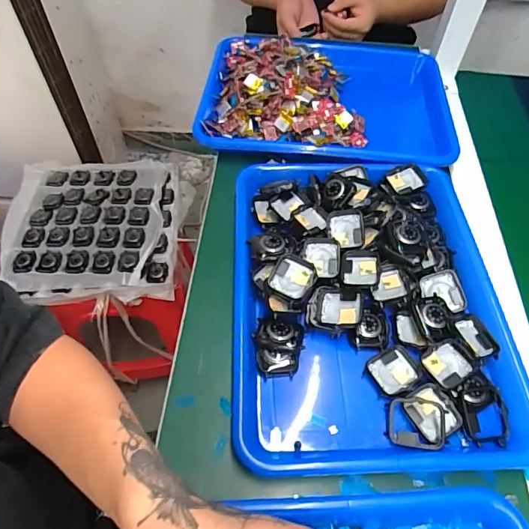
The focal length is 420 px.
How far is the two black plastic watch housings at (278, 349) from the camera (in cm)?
38.6
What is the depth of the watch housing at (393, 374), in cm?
38.1
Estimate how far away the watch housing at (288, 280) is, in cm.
40.5
